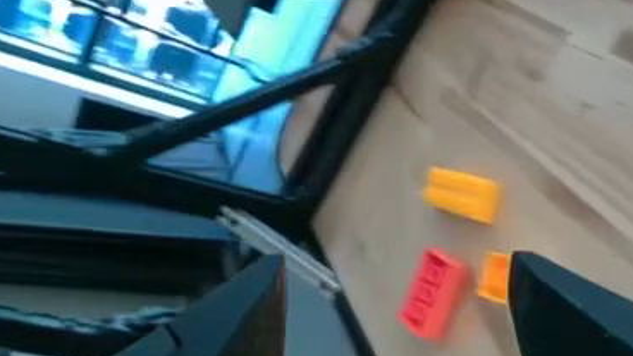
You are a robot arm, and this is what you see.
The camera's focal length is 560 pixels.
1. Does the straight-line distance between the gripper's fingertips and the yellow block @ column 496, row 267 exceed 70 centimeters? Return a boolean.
false
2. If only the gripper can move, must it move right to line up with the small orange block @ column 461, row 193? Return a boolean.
true
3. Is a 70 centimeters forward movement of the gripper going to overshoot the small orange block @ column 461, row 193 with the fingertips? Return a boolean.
true
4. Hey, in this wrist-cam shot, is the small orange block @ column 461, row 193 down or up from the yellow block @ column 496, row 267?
up
